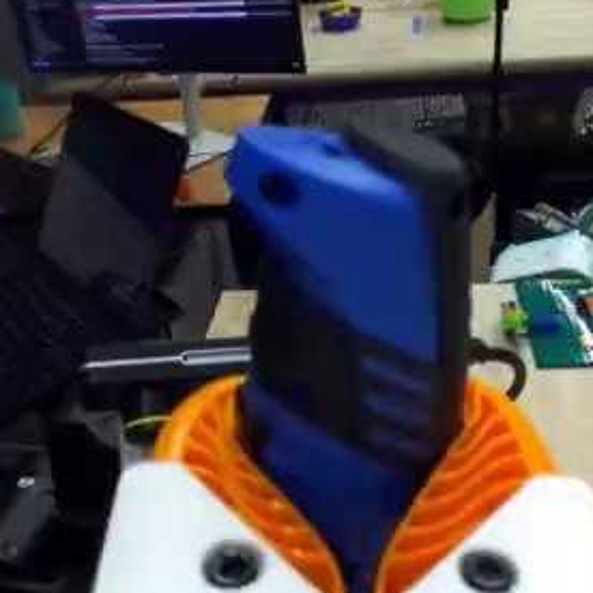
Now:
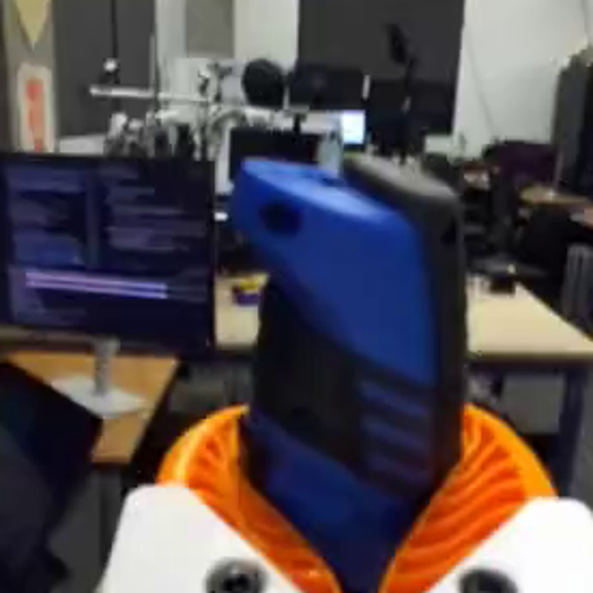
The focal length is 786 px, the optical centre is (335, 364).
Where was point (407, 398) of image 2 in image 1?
moved
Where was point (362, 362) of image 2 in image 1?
moved
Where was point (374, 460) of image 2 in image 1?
moved
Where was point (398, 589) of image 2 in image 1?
on the gripper
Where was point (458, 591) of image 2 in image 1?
on the gripper
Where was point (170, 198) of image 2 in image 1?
out of view
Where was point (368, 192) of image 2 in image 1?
on the gripper
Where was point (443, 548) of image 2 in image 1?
on the gripper
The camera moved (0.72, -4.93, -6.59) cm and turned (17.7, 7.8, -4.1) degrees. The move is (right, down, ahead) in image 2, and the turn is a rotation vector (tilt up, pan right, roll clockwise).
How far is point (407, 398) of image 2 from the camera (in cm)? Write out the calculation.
Same point in image 1: it moved, so can't triangulate
Depth by eye ≈ 15.0 cm
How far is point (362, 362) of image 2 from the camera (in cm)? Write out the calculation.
Same point in image 1: it moved, so can't triangulate
Depth by eye ≈ 15.1 cm
